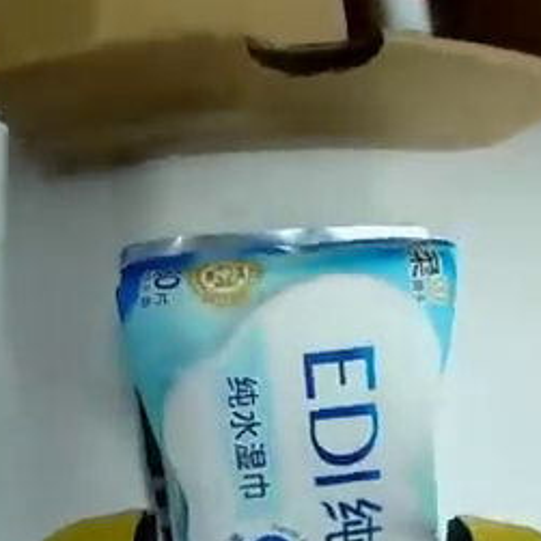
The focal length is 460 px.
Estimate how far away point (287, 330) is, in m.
0.11
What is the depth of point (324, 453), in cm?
11.3
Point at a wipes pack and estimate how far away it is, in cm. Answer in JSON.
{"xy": [285, 352], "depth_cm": 11.0}
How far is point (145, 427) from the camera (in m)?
0.17
